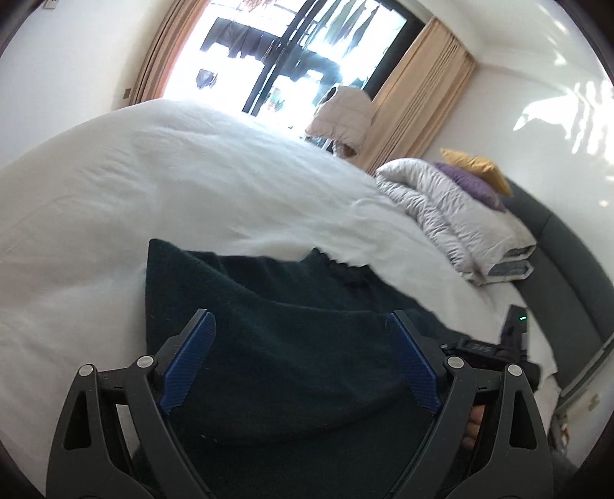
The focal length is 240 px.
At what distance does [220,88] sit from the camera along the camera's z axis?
107.10 inches

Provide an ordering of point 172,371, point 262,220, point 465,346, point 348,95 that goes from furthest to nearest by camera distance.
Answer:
point 348,95, point 262,220, point 465,346, point 172,371

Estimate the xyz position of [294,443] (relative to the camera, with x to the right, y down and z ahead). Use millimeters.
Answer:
(-5, 154, 138)

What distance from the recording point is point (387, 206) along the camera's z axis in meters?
1.001

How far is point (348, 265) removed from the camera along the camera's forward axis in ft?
1.285

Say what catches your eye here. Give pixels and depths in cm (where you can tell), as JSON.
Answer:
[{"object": "dark grey headboard", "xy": [568, 260]}, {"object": "sweater", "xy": [291, 307], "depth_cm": 24.5}, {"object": "white bedsheet", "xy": [114, 199], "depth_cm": 22.3}, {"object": "bright window", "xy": [291, 50]}, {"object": "yellow cushion", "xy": [480, 166], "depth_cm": 95.2}, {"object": "folded pale quilt", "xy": [445, 214], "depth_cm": 95.1}]

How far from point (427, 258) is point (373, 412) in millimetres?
649

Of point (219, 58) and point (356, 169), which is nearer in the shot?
point (356, 169)

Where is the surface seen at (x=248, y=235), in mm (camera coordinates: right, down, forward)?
(-72, -15, 320)

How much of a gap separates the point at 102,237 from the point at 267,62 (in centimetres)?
229.7

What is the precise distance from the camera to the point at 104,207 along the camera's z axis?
205 mm

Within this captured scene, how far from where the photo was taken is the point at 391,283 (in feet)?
1.430

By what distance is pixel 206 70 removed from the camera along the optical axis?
248.2cm

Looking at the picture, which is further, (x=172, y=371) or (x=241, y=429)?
(x=241, y=429)

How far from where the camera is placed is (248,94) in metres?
1.882

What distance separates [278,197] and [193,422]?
1.377 ft

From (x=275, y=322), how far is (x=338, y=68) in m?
3.475

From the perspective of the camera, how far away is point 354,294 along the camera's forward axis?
1.084ft
